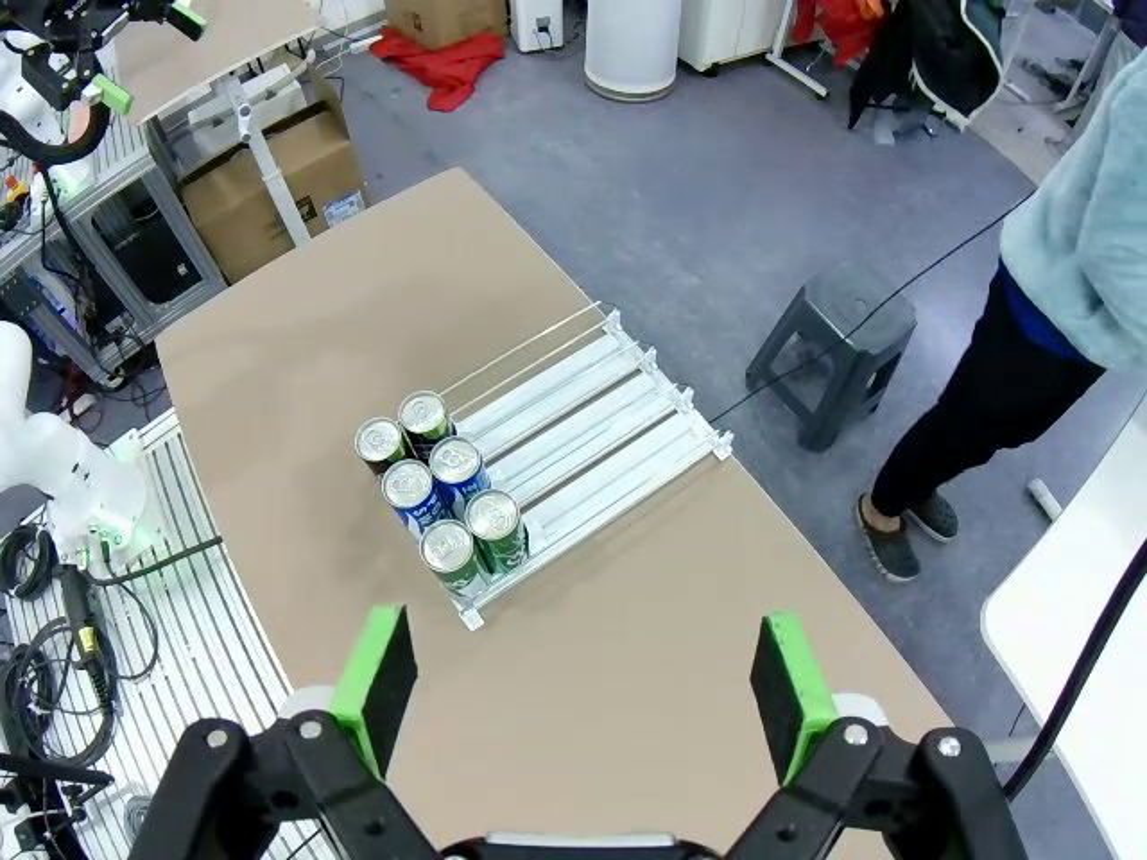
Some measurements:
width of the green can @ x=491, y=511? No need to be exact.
0.05 m
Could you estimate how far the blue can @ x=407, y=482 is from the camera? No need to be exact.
0.62 m
